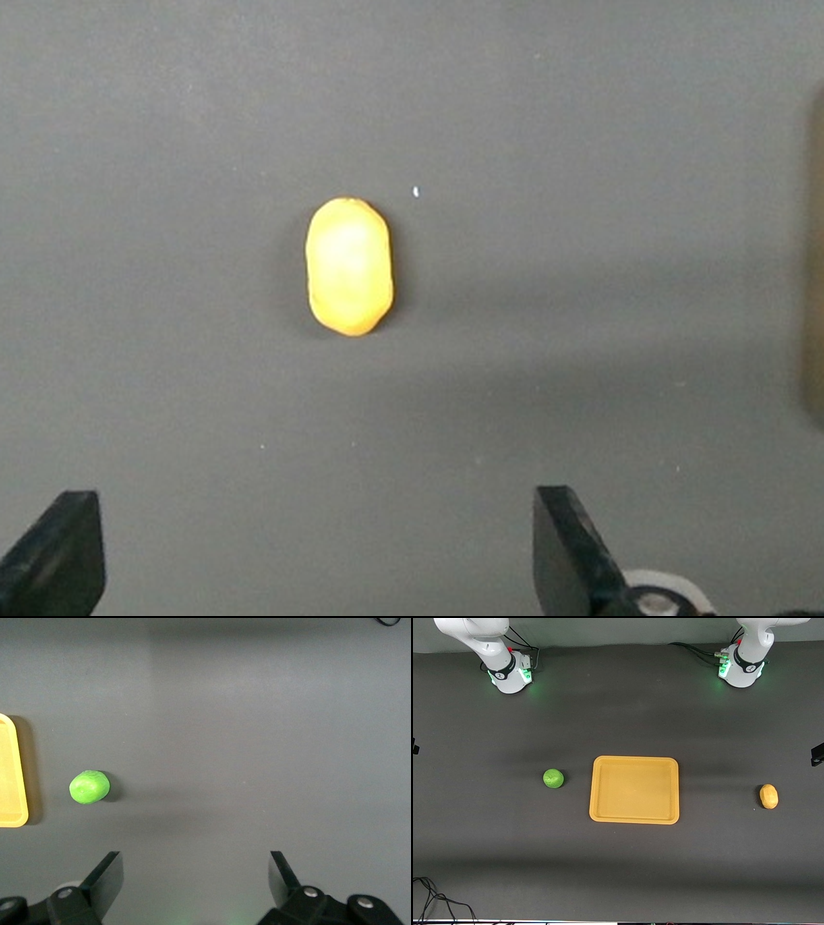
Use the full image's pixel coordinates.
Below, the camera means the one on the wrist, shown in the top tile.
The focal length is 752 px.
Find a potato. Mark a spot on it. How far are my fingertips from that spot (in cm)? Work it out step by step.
Where the fingertips would meet: at (321, 539), depth ≈ 16.4 cm
Potato: at (351, 267), depth ≈ 47.6 cm
Ahead = object depth - fingertip depth = 47.6 - 16.4 = 31.2 cm
Right of the fingertips ≈ 0.0 cm
Down from the fingertips ≈ -5.5 cm
Total distance = √(ahead² + right² + down²) = √(31.2² + 0.0² + (-5.5)²) = 31.7 cm
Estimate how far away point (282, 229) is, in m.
0.531
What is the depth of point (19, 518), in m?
0.572
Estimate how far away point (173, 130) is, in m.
0.521
